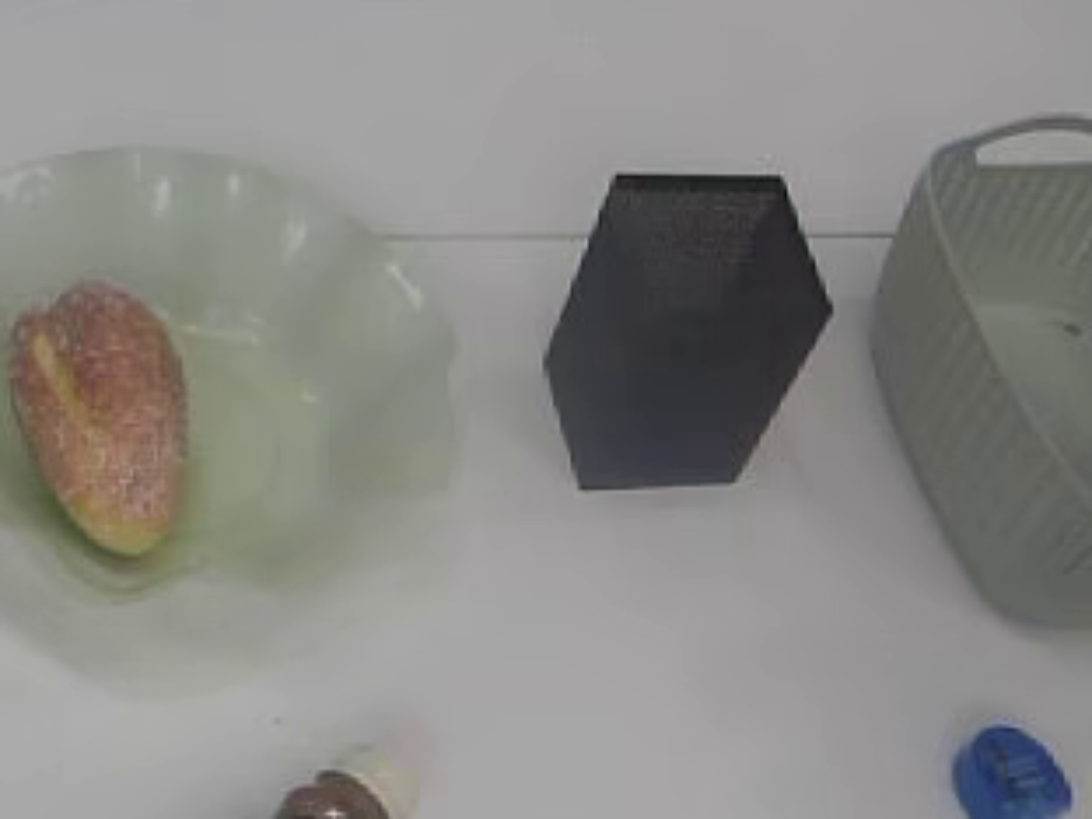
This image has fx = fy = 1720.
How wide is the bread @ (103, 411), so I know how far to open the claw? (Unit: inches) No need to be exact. It measures about 2 inches.
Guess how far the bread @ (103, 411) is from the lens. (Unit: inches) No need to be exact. About 24 inches from the camera.
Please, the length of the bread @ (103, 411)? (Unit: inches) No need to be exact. Maybe 4 inches.
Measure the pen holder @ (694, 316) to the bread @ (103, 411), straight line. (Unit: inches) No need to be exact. 8 inches
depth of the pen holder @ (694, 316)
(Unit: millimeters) Its depth is about 627 millimeters.
